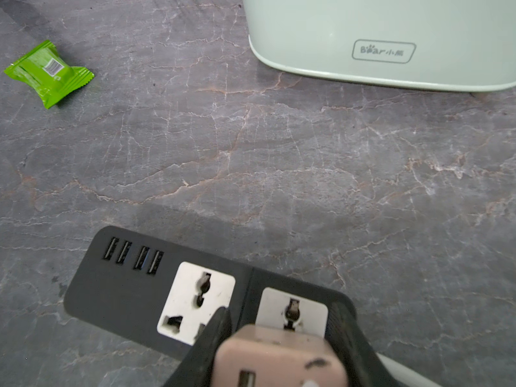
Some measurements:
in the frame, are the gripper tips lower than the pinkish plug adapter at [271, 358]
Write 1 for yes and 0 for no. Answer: 0
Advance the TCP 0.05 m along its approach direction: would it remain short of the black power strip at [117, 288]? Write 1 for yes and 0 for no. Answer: 0
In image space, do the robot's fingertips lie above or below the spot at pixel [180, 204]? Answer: below
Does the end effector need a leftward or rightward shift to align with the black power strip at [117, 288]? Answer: left
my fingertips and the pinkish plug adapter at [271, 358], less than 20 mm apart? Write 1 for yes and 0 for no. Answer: 0
